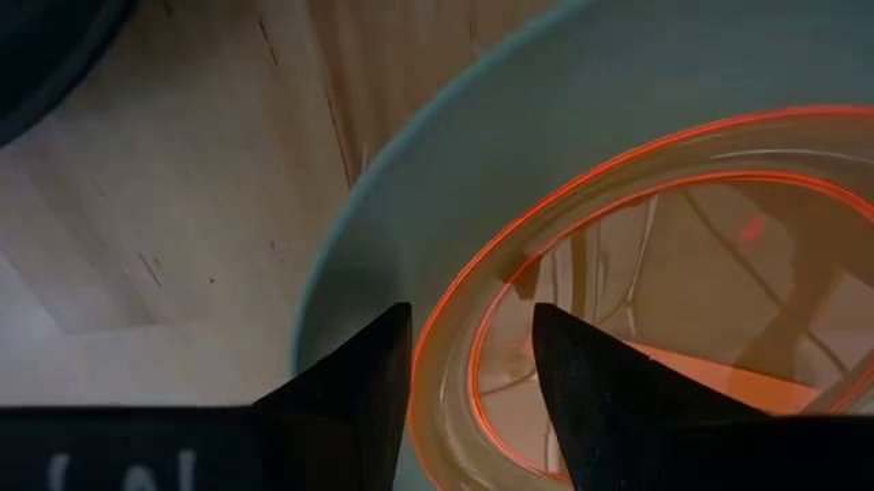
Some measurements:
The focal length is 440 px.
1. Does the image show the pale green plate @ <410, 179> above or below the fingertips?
above
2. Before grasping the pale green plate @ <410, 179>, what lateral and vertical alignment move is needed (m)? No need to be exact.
left: 0.02; up: 0.03
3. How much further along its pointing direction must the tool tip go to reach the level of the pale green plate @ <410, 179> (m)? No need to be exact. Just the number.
0.01
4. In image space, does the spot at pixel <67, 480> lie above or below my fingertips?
below
